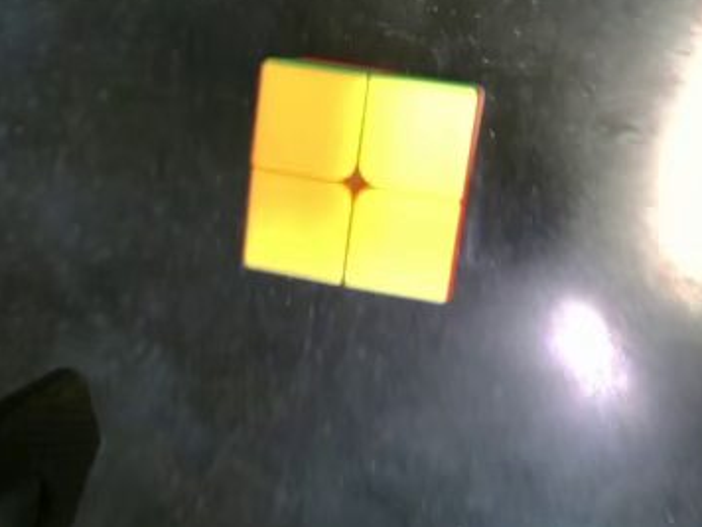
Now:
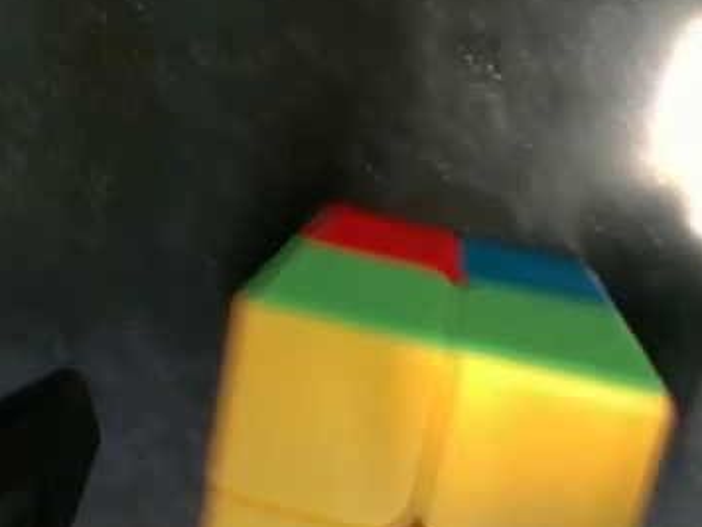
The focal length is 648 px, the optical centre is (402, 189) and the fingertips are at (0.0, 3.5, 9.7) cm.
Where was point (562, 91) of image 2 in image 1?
out of view
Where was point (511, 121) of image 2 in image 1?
out of view
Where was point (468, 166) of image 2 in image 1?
[400, 25]
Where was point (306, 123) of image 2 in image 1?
[300, 6]
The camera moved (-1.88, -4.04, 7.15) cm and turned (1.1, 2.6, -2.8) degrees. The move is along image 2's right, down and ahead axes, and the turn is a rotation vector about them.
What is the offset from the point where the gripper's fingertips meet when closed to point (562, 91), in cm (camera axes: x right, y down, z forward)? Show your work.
Match in image 1: out of view, so can't triangulate
Depth: about 11.7 cm
Right of the camera = (x - centre x) * depth / focal length = (562 - 402) * 11.7 / 648 = 2.9 cm
Down from the camera = (y - centre y) * depth / focal length = (91 - 189) * 11.7 / 648 = -1.8 cm
Offset = (right, down, depth) - fingertips = (2.9, -1.8, 11.7) - (0.0, 3.5, 9.7) = (2.9, -5.3, 2.0) cm
Between the fingers? no
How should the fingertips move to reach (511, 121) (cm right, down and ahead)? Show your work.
Match in image 1: out of view, so can't triangulate
Depth: about 11.9 cm
Right of the camera = (x - centre x) * depth / focal length = (511 - 402) * 11.9 / 648 = 2.0 cm
Down from the camera = (y - centre y) * depth / focal length = (121 - 189) * 11.9 / 648 = -1.2 cm
Offset = (right, down, depth) - fingertips = (2.0, -1.2, 11.9) - (0.0, 3.5, 9.7) = (2.0, -4.7, 2.2) cm
Between the fingers? no
